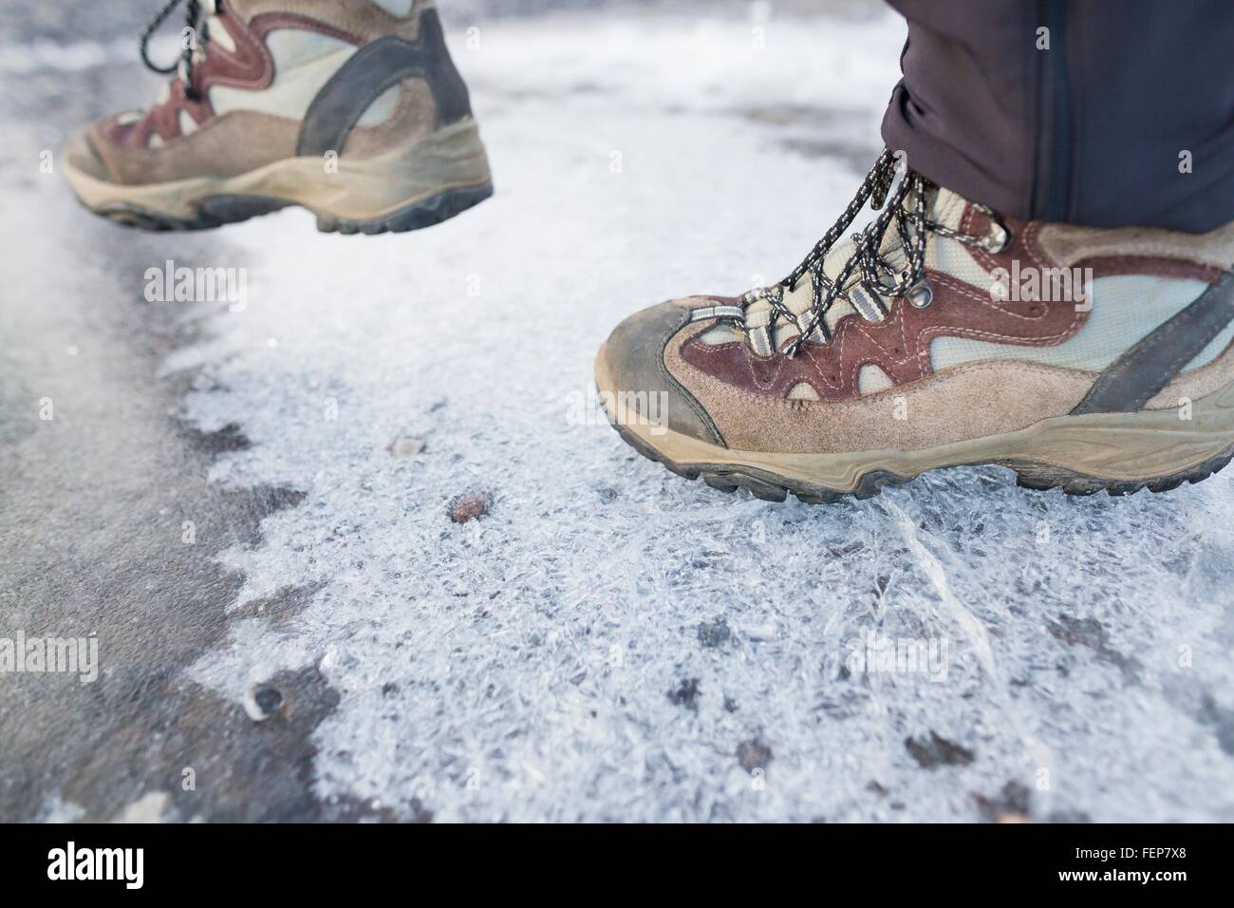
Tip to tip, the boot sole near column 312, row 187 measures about 25.3 cm.
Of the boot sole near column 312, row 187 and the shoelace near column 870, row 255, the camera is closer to the shoelace.
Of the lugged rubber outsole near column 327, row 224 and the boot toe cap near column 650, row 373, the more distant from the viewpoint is the lugged rubber outsole.
